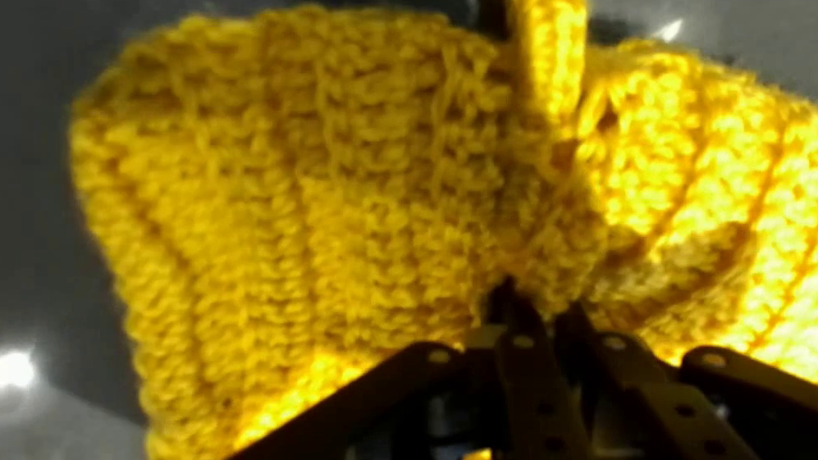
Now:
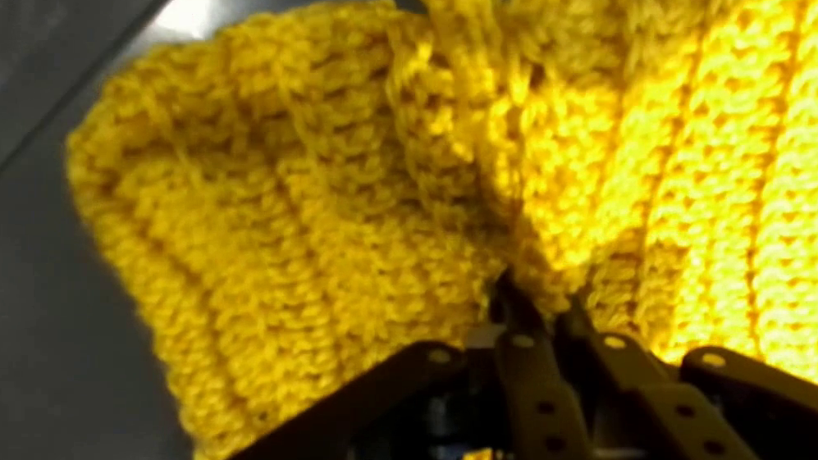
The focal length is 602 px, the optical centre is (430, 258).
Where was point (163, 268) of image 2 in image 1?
moved
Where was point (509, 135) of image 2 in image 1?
moved
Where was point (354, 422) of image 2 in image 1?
on the gripper
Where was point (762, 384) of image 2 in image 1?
on the gripper
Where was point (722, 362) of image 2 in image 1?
on the gripper
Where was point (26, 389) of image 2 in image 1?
out of view
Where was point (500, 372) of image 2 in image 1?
on the gripper
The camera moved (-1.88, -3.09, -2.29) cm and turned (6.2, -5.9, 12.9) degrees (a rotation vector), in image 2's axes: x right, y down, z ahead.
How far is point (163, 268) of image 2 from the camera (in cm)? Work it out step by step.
In image 1: it moved, so can't triangulate
Depth by eye ≈ 14.6 cm
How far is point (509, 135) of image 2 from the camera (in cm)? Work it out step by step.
In image 1: it moved, so can't triangulate
Depth by eye ≈ 13.5 cm
